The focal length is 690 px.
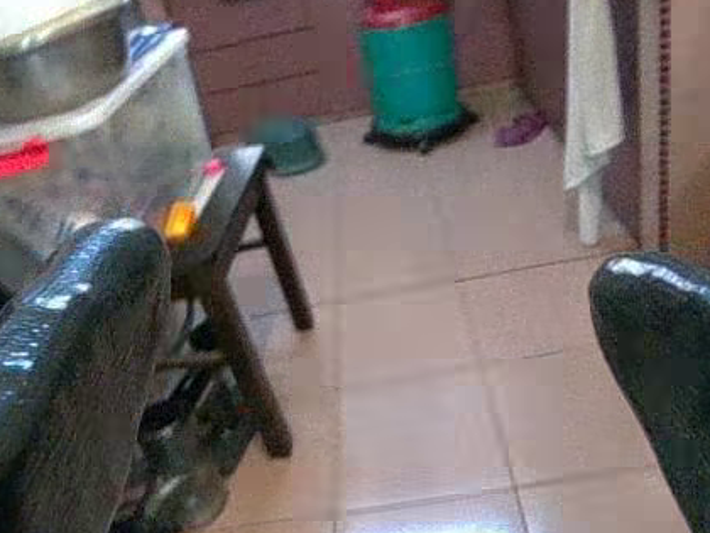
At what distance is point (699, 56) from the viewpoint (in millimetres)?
1046

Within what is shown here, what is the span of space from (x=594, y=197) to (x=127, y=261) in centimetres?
145.7

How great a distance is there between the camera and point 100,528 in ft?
0.26

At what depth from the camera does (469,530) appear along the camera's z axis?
3.362 feet

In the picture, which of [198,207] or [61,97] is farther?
[198,207]

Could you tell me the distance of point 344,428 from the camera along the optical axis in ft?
4.07

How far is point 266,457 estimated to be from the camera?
4.012 ft

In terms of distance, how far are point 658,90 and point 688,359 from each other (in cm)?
114.7

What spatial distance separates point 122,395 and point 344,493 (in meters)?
1.10

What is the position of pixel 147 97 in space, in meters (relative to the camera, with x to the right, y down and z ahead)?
(-0.306, -0.250, 1.002)

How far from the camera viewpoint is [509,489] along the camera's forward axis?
1065 millimetres

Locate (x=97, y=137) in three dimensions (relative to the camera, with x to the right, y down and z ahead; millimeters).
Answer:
(-325, -162, 855)

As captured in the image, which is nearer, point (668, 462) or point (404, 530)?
point (668, 462)

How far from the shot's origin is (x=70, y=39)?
0.85 m

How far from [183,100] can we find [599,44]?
741 mm

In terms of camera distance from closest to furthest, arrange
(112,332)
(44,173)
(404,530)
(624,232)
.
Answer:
(112,332) < (44,173) < (404,530) < (624,232)

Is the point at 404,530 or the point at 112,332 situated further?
the point at 404,530

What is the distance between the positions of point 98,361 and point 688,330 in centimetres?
6.8

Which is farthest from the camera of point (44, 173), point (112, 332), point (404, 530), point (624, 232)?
point (624, 232)

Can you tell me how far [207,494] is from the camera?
112.2 centimetres

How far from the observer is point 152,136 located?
101.5 centimetres

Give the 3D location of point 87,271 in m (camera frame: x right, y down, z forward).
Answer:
(-0.032, 0.001, 0.082)

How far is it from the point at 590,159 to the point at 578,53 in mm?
217
